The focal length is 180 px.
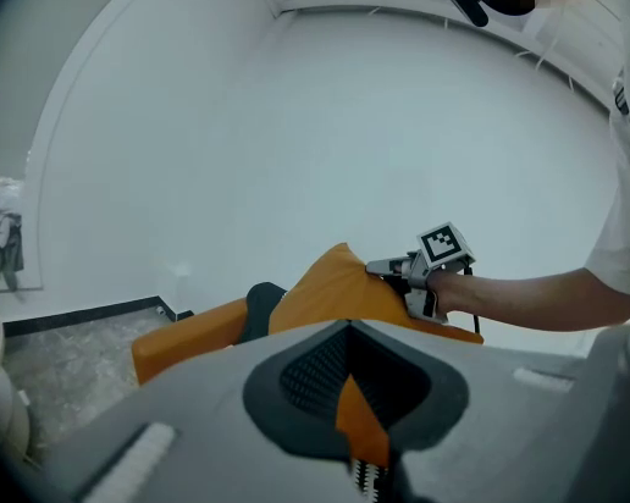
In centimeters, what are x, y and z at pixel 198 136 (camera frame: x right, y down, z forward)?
(-87.2, -79.2, 108.6)

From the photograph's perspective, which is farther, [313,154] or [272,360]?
[313,154]

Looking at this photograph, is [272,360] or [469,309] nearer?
[272,360]

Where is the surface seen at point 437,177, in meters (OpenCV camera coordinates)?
(0.576, -0.344, 0.701)

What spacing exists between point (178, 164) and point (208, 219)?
1.501 feet

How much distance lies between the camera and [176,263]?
1.300 metres

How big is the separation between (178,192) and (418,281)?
5.140 ft

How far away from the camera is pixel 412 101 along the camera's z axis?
697 mm

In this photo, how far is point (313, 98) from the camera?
2.867 feet

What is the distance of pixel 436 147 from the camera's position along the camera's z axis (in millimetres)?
685

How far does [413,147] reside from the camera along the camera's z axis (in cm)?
72.6

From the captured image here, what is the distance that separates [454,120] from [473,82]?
35.9 centimetres

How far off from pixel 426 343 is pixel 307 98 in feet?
4.136

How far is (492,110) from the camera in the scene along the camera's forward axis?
21.11 inches

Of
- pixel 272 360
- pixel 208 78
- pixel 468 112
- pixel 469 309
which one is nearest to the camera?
pixel 272 360

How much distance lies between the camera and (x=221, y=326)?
813 millimetres

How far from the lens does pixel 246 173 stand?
3.425 feet

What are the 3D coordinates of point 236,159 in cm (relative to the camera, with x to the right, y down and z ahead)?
(-52.1, -57.2, 106.4)

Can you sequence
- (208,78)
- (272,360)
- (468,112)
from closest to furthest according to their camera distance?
(272,360) < (468,112) < (208,78)

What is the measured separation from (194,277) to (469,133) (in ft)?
6.320

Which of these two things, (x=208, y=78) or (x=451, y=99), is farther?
(x=208, y=78)

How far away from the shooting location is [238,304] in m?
0.964

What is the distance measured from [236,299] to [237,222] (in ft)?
1.525
